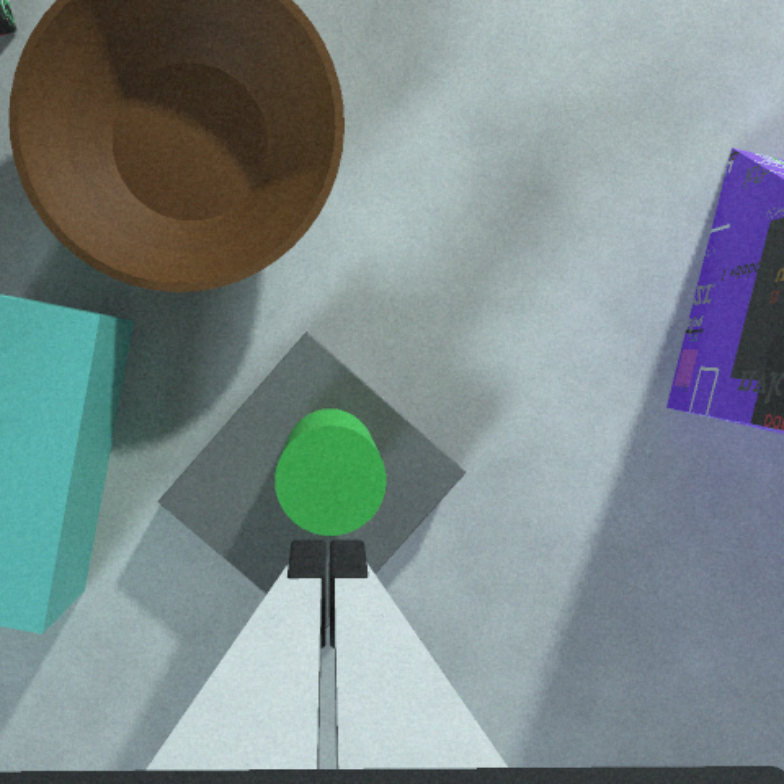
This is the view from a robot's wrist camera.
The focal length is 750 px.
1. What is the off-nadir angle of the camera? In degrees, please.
6
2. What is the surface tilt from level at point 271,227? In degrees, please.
44
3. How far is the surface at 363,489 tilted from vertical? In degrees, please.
90
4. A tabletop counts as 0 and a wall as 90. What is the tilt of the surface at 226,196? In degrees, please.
0
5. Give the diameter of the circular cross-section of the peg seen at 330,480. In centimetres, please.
3.1
